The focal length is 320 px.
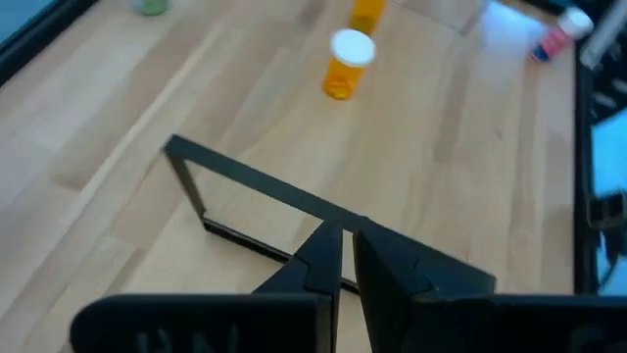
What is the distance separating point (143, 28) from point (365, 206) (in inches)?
14.39

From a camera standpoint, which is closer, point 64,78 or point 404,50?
point 64,78

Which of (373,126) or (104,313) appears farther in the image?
(373,126)

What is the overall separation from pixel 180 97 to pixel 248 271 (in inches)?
8.79

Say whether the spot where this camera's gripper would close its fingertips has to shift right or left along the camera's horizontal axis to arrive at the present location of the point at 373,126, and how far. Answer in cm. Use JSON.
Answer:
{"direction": "right", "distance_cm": 5.6}

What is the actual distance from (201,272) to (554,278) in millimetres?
420

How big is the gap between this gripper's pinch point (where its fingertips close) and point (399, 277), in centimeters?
4.5

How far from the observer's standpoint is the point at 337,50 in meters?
0.317

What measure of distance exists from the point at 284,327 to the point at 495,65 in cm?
61.7

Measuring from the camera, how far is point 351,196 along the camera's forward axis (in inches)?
12.96

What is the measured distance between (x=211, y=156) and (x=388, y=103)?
271 millimetres

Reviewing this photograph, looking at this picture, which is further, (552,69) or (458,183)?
(552,69)

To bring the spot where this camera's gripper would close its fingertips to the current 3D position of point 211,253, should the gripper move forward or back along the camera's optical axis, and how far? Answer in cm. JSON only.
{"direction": "forward", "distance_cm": 21.2}

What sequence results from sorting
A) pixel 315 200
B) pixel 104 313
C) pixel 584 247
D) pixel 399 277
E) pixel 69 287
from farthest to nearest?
pixel 584 247 → pixel 69 287 → pixel 315 200 → pixel 399 277 → pixel 104 313

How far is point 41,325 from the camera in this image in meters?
0.271

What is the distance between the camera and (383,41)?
1.409 feet

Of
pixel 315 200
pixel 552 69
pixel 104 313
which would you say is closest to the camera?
pixel 104 313

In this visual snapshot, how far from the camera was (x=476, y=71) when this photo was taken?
1.682 feet

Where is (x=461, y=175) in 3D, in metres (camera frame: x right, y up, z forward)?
(0.195, 0.006, 0.424)

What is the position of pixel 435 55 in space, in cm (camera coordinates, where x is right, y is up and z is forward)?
(16.5, 17.3, 44.0)

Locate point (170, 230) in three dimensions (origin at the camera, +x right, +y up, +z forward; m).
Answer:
(-0.148, -0.052, 0.322)

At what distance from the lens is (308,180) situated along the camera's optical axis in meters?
0.327

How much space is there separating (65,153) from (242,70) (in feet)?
0.727

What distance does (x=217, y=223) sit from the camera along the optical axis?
0.292 m

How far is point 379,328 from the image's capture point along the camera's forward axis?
7.4 cm

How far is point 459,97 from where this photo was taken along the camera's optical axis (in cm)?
48.1

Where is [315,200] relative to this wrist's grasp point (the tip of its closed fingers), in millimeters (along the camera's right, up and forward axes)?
(-11, 8, 65)
